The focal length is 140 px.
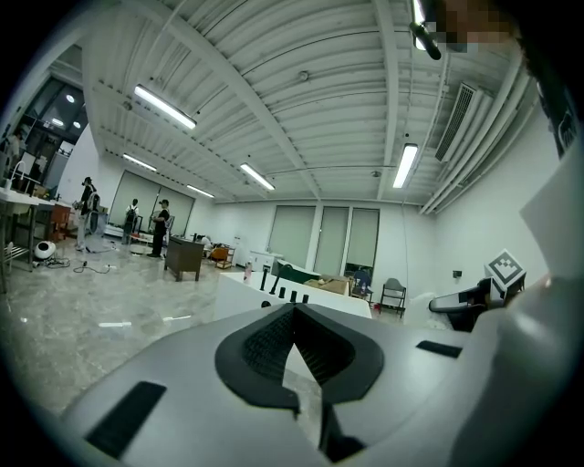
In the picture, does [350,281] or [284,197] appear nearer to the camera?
[350,281]

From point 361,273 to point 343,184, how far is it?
7.874 ft

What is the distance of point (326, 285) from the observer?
242.6 cm

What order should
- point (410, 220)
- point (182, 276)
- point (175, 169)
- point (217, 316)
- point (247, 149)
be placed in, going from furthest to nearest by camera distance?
point (175, 169), point (410, 220), point (247, 149), point (182, 276), point (217, 316)

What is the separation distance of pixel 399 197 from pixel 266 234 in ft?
14.287

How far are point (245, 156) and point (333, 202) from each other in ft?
9.609

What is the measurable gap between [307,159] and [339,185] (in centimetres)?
128.5

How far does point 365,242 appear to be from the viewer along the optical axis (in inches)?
145.77

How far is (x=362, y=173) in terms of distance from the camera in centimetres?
278.3

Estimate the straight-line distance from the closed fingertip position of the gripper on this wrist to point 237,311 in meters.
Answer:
1.620

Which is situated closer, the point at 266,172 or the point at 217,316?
the point at 217,316

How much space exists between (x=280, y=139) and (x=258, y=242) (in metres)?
3.589

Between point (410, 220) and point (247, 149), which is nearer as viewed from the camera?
point (247, 149)

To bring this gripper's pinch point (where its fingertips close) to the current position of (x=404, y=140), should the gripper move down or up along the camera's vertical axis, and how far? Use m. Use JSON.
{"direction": "up", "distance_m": 1.563}

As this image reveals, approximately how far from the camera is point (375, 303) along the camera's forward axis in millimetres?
3083

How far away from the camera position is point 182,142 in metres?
2.302

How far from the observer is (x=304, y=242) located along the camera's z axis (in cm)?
448.5

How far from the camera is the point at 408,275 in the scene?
2891 mm

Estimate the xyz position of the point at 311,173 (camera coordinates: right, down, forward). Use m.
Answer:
(0.489, -1.549, 3.294)

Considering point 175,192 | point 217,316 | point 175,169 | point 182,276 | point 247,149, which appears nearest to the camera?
point 217,316

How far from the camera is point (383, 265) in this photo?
3.257 m

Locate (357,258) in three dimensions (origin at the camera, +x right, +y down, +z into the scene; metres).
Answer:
(1.862, 0.675, 3.719)

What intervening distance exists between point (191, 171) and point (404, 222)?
692.6 cm

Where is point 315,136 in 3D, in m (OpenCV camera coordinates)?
(0.403, -1.732, 2.102)

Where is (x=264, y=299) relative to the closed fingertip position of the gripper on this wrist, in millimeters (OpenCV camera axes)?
(-279, 574, 1145)

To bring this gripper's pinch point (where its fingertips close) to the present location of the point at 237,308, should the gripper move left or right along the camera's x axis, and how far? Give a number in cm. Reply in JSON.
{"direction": "left", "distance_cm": 61.5}

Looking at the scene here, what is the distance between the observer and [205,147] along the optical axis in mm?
2723
